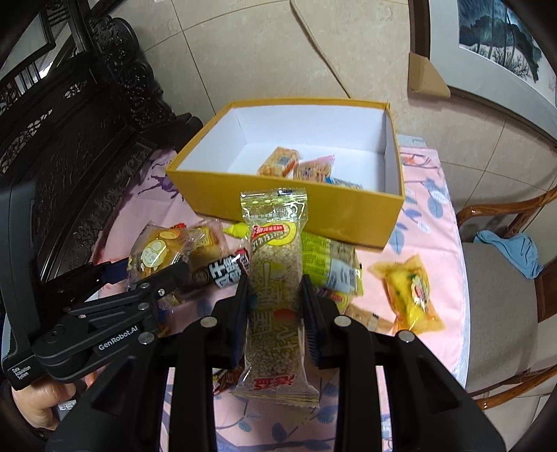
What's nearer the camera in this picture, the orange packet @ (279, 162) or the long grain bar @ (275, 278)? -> long grain bar
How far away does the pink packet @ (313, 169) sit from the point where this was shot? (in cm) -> 35
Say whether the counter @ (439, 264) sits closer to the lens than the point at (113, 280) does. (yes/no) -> No.
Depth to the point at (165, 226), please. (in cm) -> 39
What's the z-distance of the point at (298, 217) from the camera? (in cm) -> 13
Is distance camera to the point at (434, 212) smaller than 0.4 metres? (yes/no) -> Yes.
